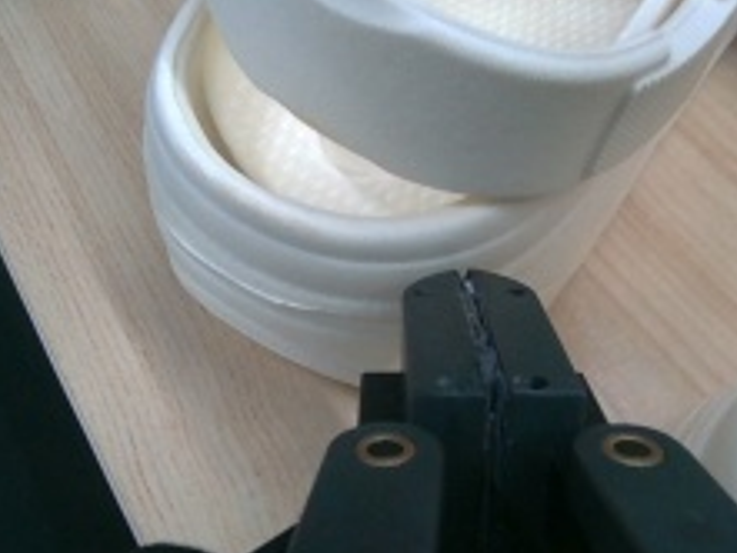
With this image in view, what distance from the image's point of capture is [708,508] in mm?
62

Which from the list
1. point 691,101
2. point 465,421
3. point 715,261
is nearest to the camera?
point 465,421

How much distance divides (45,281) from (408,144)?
3.66 inches

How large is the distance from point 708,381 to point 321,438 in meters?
0.083

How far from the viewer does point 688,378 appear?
151 mm

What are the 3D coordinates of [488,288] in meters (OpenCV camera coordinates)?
(0.018, 0.002, 0.106)

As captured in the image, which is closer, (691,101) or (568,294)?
(568,294)

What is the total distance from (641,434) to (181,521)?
94 millimetres

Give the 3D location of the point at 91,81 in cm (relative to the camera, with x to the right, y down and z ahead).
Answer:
(-7.2, -5.1, 19.3)

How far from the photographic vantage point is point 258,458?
0.142m

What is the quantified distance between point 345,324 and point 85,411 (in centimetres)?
5.9

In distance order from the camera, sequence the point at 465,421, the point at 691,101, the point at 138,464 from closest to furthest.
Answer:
the point at 465,421, the point at 138,464, the point at 691,101

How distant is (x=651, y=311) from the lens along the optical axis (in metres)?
0.159

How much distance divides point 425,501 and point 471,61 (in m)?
0.050

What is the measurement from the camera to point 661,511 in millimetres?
62

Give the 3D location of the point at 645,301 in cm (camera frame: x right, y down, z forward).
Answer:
(6.3, 0.6, 16.1)

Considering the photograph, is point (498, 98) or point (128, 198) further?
point (128, 198)

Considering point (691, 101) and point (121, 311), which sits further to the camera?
point (691, 101)

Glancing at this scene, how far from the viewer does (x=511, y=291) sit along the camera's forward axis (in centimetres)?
10.6

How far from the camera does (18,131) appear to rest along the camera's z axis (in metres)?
0.184

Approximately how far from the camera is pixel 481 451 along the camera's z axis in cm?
8.0

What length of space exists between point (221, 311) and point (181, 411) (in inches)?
0.87

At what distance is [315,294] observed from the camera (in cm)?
12.5
